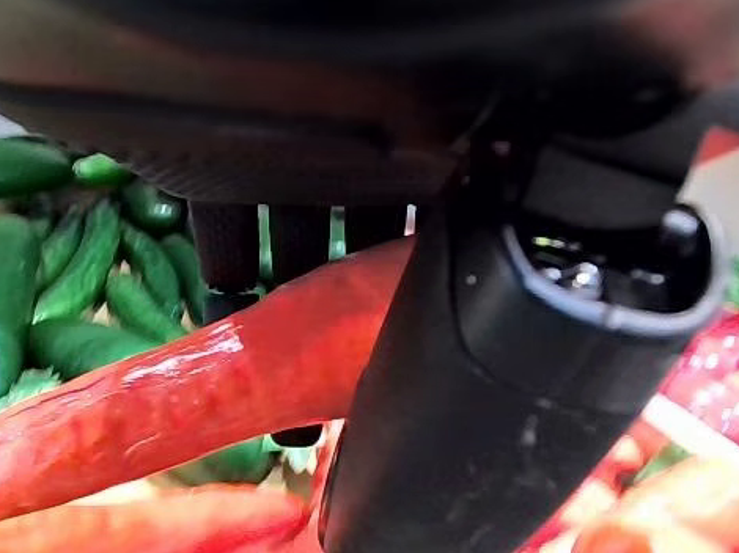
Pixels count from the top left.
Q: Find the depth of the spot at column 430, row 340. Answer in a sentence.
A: Seen from the camera, the spot at column 430, row 340 lies at a depth of 5.5 cm.
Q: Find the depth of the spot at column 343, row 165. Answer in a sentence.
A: Seen from the camera, the spot at column 343, row 165 lies at a depth of 6.6 cm.
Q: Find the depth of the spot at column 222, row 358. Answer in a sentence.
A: Seen from the camera, the spot at column 222, row 358 lies at a depth of 9.6 cm.
